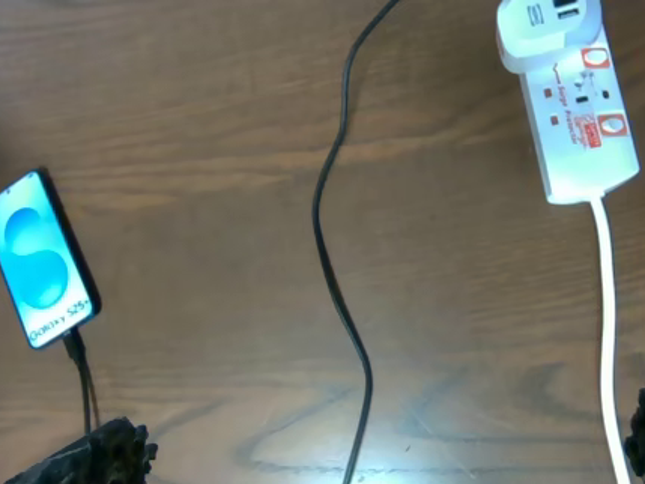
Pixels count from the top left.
For alignment with the phone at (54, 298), what lateral step should the arm take (mm)?
285 left
left/right + up/down from the tool axis to the white adapter at (552, 39)
Use mm.
124 right / 76 up
How far does the arm still need to advance before the fingertips are even with the white adapter at (552, 39) (mm)?
301
